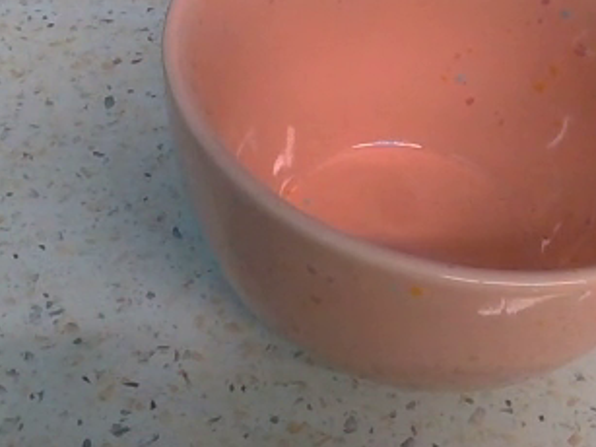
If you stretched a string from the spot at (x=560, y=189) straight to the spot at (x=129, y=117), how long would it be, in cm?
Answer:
approx 13.0 centimetres
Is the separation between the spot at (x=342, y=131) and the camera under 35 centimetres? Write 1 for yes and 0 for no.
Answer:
1
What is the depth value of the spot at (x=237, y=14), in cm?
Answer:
Looks like 16.6 centimetres.
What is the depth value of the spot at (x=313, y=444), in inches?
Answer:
6.9 inches, roughly.
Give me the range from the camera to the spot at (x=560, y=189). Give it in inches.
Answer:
I'd say 7.8 inches.
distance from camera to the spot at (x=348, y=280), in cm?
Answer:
Looks like 12.1 centimetres.
